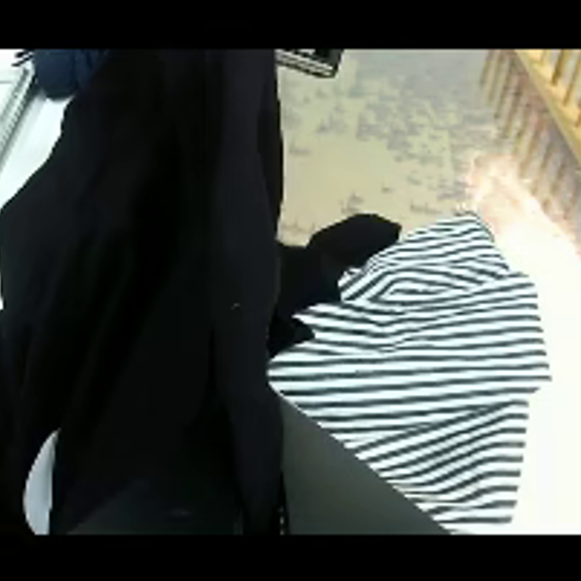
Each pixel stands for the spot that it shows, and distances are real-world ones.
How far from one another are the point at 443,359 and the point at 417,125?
0.352m

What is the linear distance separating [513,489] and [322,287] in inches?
6.65

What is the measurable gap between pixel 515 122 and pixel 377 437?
1.463 ft

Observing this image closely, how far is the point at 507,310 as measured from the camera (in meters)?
0.451

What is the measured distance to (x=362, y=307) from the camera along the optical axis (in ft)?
1.394

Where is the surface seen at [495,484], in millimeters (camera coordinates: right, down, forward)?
(120, 114, 391)

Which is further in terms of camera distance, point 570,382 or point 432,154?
point 432,154

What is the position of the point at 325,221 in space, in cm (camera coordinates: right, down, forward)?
(3.0, -6.1, 58.6)

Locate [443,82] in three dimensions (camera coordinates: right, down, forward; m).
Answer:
(0.170, -0.231, 0.763)

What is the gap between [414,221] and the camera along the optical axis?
59.2cm

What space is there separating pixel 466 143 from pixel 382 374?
35.9 centimetres

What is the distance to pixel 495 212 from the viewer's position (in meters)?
0.607

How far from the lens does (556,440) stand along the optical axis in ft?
1.438

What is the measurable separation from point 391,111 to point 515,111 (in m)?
0.131

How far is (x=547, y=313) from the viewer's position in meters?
0.525

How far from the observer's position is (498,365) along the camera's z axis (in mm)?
431

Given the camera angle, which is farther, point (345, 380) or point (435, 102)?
point (435, 102)

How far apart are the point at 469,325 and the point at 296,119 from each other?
0.354 m

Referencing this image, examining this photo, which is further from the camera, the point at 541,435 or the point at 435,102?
the point at 435,102

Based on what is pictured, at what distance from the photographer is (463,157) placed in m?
0.666

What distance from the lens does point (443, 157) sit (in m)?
0.664
